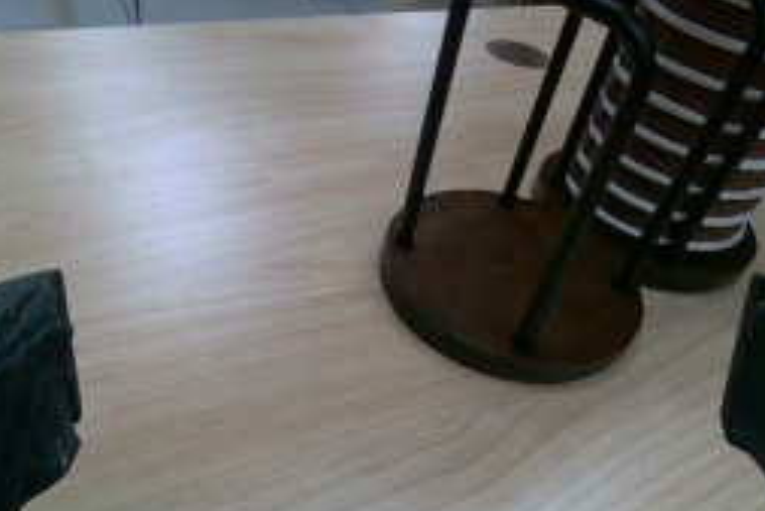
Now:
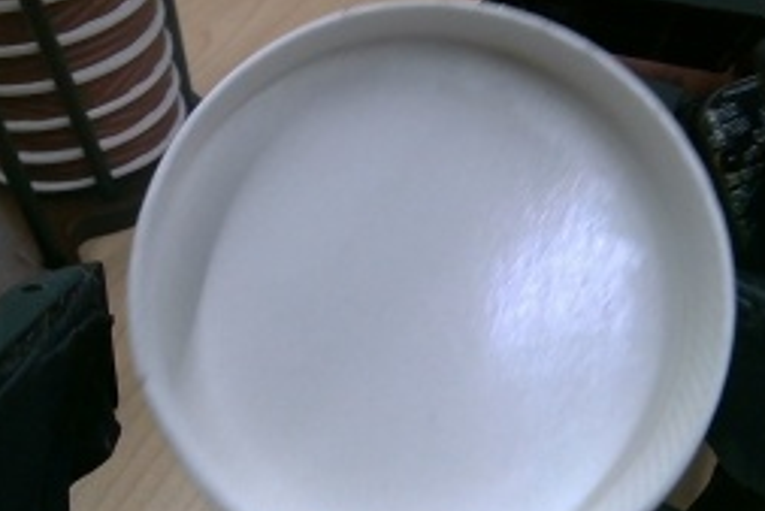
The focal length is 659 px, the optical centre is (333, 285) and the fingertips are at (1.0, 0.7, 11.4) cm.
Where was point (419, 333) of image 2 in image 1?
out of view
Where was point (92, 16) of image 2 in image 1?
[760, 123]
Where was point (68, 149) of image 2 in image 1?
[651, 203]
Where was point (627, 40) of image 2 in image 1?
out of view
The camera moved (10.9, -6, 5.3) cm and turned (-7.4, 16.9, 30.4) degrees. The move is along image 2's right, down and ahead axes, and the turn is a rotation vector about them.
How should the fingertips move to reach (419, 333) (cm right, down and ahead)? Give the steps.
In image 1: out of view, so can't triangulate
Depth ≈ 7.9 cm
Right of the camera = (x - centre x) × depth / focal length = (419 - 333) × 7.9 / 659 = 1.0 cm
Down from the camera = (y - centre y) × depth / focal length = (333 - 285) × 7.9 / 659 = 0.6 cm
From the fingertips = (right, down, depth) - fingertips = (1.0, 0.6, 7.9) - (1.0, 0.7, 11.4) = (0.0, -0.1, -3.5) cm
If I closed now, would that point be between the fingertips? maybe
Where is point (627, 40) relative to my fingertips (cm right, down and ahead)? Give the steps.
In image 1: out of view, so can't triangulate
Depth ≈ 13.6 cm
Right of the camera = (x - centre x) × depth / focal length = (627 - 333) × 13.6 / 659 = 6.1 cm
Down from the camera = (y - centre y) × depth / focal length = (40 - 285) × 13.6 / 659 = -5.1 cm
From the fingertips = (right, down, depth) - fingertips = (6.1, -5.1, 13.6) - (1.0, 0.7, 11.4) = (5.1, -5.8, 2.2) cm
If I closed now, would that point be between the fingertips? no
